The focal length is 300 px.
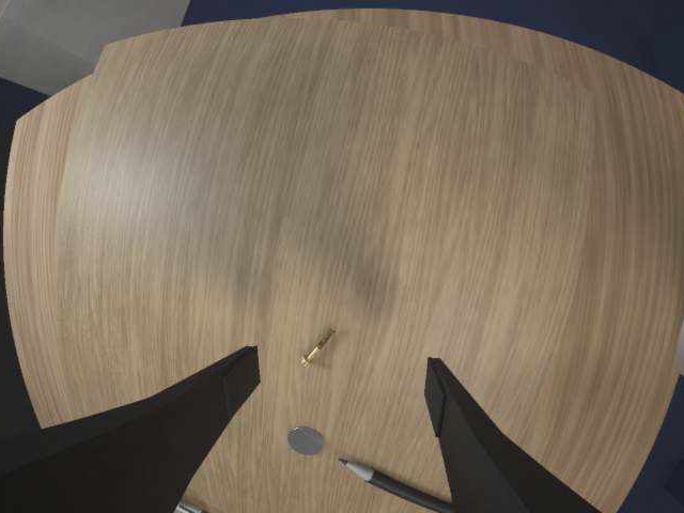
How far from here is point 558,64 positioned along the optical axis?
5.28 inches

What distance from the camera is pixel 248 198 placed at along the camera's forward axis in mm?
164

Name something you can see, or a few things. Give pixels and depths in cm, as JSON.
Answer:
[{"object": "bolt", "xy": [316, 350], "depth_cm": 16.0}, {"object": "coin", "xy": [306, 440], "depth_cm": 16.9}, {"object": "pen", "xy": [400, 488], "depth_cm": 15.6}]

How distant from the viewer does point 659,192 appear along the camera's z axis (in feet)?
0.420

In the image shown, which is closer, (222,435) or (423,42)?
(423,42)

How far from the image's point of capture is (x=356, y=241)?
0.519 ft

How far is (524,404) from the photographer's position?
0.152 m

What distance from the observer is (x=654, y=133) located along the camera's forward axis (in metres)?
0.125

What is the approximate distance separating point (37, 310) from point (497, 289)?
415 millimetres

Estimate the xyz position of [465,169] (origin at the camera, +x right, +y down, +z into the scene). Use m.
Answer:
(0.065, -0.047, 0.148)

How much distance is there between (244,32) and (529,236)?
0.726 feet

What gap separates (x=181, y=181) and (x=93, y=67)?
1.063 metres

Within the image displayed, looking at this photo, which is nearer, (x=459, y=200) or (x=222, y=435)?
(x=459, y=200)

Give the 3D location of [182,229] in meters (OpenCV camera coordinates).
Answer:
(-0.100, -0.017, 0.171)

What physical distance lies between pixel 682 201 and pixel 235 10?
152.0 centimetres

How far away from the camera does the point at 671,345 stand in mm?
132

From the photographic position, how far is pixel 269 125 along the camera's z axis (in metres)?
0.160
